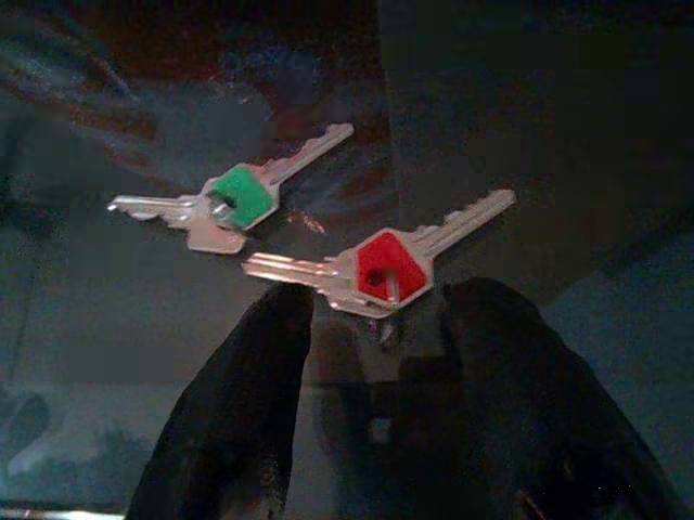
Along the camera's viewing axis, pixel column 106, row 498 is 0.12 meters out.
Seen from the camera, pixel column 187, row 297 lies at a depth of 0.14 meters.
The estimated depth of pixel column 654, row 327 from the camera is 0.12 meters.
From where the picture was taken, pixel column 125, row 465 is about 0.12 meters away.
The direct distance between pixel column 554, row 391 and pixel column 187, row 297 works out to 0.11 meters.
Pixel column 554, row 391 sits 0.06 meters from the camera.
